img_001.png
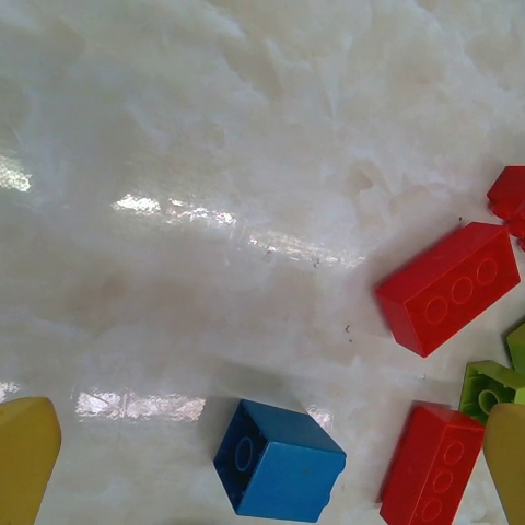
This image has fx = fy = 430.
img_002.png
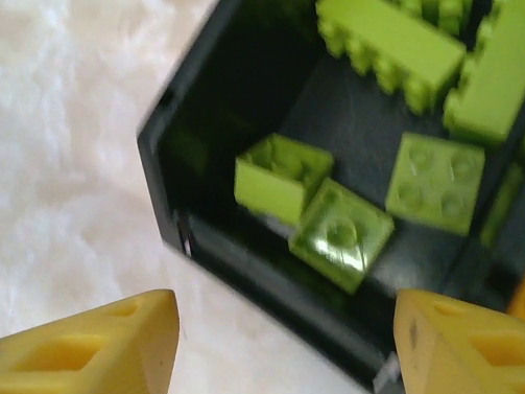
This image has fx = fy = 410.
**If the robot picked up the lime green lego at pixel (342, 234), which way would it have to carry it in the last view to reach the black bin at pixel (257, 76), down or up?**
Up

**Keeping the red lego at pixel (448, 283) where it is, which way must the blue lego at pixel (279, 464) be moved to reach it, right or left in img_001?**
Right

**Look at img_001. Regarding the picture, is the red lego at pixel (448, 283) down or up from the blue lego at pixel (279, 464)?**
Up

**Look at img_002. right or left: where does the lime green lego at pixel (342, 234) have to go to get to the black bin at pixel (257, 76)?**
Left

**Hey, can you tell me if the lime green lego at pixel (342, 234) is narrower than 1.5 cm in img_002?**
No

